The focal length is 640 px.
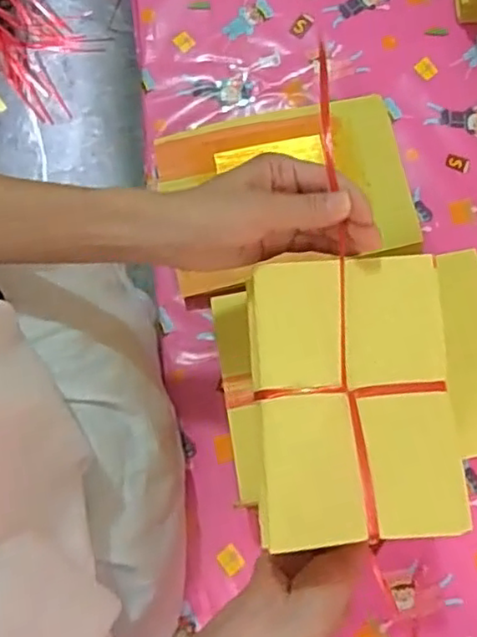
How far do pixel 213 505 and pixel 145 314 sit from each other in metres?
0.178

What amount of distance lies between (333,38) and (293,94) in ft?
0.250

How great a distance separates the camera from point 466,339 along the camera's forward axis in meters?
0.520

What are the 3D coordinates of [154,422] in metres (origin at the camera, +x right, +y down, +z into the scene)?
(-0.059, 0.070, 0.487)

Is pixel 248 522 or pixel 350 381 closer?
pixel 350 381

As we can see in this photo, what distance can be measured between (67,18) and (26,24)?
9.3 centimetres

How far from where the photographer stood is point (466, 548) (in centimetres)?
58.3

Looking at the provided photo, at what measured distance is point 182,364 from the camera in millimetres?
613

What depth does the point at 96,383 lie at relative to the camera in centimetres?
45.2

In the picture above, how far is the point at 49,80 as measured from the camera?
1418 millimetres

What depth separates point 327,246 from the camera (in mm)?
416

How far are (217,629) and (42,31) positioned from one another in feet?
4.477

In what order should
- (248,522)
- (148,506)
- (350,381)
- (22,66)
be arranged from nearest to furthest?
1. (350,381)
2. (148,506)
3. (248,522)
4. (22,66)

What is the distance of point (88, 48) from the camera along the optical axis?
4.658 ft

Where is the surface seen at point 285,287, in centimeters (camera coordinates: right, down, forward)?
(3.0, -2.1, 39.9)

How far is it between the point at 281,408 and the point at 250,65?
396 millimetres

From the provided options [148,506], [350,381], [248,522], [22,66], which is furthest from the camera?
[22,66]

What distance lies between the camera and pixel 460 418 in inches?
20.11

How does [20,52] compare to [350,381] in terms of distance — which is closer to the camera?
[350,381]

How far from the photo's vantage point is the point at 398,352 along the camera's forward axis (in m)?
0.394

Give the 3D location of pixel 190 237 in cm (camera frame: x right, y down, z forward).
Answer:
(-2.8, -5.0, 38.1)

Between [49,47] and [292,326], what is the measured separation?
1285 millimetres
